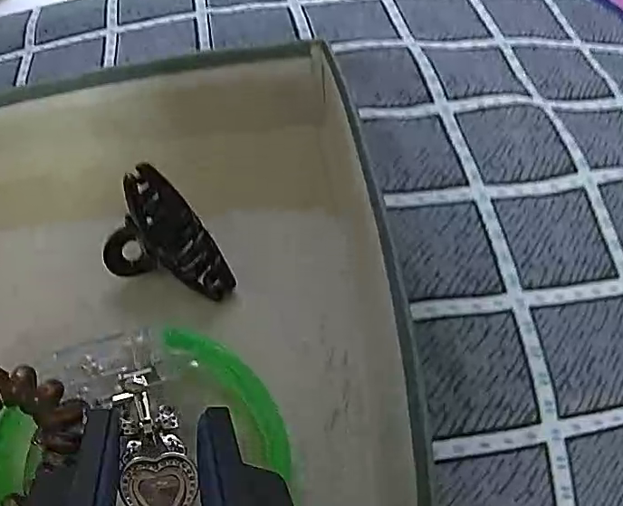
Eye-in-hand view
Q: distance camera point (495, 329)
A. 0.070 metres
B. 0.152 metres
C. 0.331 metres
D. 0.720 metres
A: B
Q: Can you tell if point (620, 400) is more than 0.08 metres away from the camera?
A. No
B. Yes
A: B
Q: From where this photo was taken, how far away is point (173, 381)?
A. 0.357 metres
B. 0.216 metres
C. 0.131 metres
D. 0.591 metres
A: C
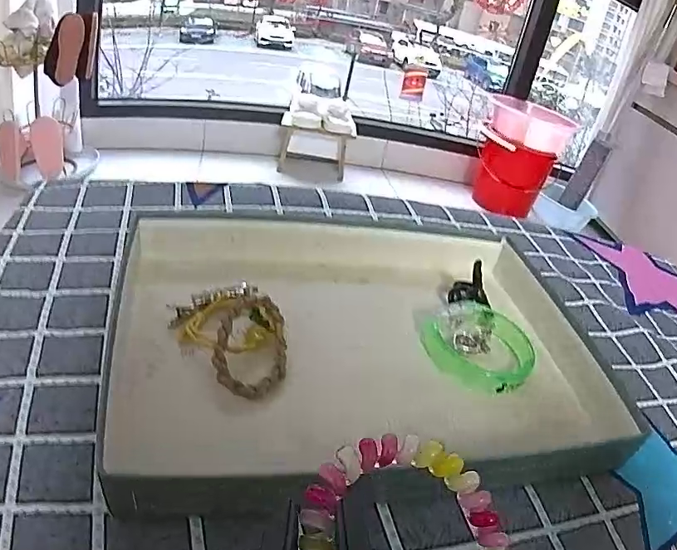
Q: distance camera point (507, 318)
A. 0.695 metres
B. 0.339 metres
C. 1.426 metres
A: B
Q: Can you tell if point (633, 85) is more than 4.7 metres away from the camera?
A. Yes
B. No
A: B
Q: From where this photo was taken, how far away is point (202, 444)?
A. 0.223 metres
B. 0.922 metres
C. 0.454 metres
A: A
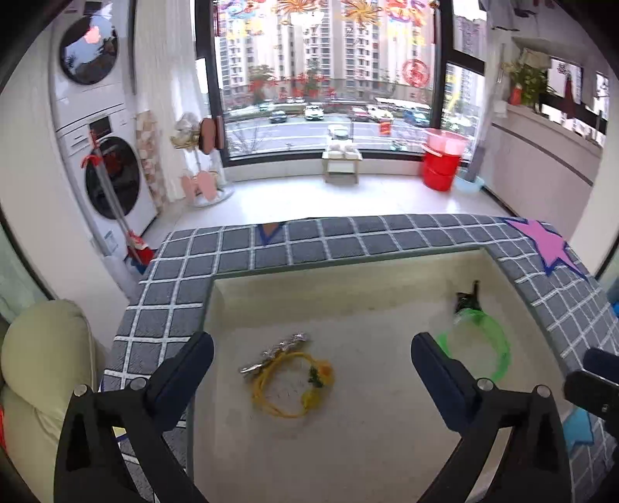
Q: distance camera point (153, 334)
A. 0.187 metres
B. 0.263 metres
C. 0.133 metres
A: A
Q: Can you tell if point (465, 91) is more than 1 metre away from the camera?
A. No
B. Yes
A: B
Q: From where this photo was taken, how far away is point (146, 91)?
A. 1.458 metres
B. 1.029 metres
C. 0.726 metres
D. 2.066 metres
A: B
